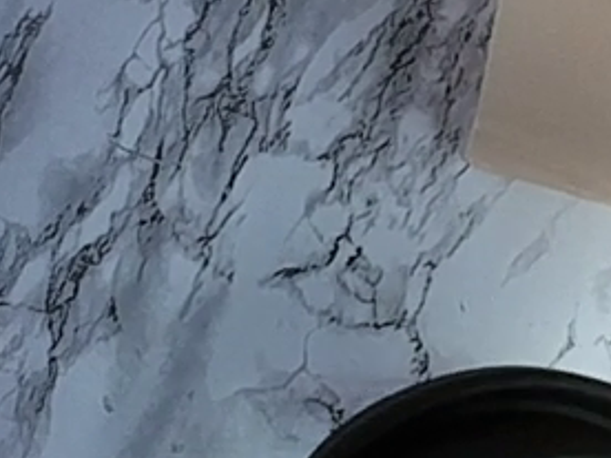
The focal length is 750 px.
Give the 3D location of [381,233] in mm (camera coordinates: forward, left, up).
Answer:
(235, -24, -1)

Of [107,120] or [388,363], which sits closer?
[388,363]

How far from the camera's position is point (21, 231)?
26.0cm

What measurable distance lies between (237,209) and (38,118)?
86 mm

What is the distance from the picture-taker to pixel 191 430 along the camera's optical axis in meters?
0.242

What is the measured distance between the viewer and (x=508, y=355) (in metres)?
0.223

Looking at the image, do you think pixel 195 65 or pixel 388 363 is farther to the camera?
pixel 195 65

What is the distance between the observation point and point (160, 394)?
0.804 ft

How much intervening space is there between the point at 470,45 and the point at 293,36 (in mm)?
59

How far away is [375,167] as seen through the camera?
23.7 cm

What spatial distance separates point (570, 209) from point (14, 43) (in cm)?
21.1

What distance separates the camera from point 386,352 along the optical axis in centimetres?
23.1

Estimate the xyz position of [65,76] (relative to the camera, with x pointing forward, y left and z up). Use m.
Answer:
(0.262, 0.089, 0.054)

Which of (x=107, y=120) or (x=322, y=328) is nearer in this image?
(x=322, y=328)

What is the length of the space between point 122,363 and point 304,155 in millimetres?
93

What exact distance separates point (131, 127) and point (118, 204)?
2.7 centimetres

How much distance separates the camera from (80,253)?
0.255 meters

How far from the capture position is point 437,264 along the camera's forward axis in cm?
23.0

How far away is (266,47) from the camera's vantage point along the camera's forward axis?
0.813 ft

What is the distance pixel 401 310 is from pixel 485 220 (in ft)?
0.127

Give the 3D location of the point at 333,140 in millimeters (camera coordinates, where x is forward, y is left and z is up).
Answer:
(240, -9, 28)
